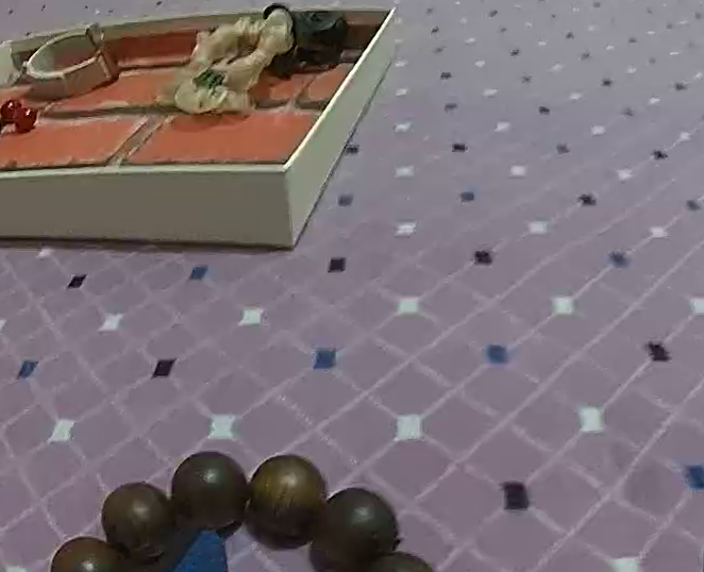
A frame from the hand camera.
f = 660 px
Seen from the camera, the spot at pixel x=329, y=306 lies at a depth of 22 cm.
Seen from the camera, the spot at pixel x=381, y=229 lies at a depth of 26 cm.
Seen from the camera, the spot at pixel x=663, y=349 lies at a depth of 20 cm.
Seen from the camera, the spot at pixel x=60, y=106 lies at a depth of 42 cm.
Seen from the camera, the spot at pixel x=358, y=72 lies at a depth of 32 cm.
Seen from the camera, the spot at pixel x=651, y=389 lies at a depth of 18 cm.
